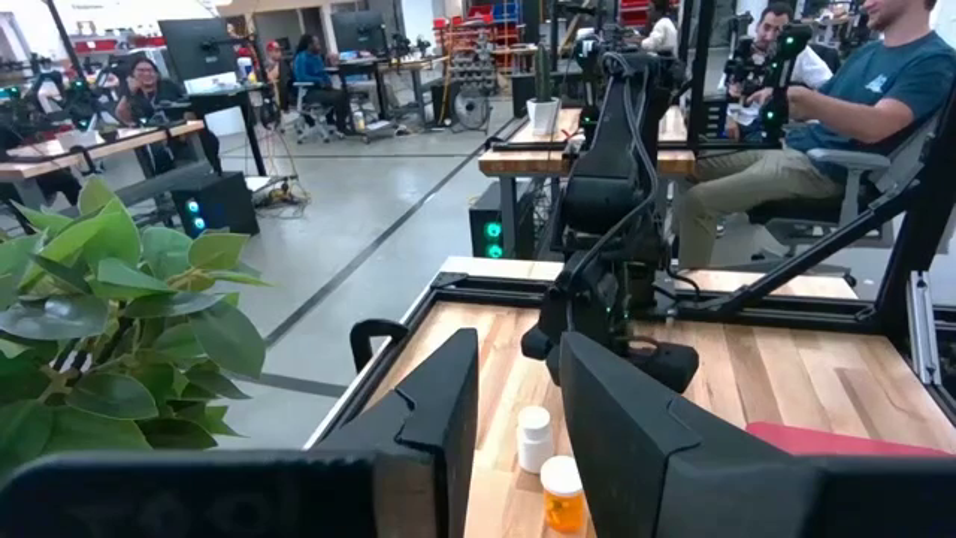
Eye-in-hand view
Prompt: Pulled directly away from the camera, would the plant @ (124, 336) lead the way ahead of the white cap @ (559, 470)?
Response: no

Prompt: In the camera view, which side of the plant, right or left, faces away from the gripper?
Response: left

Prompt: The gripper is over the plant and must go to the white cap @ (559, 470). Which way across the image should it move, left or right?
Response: right

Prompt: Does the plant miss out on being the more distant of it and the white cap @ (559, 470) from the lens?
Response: yes

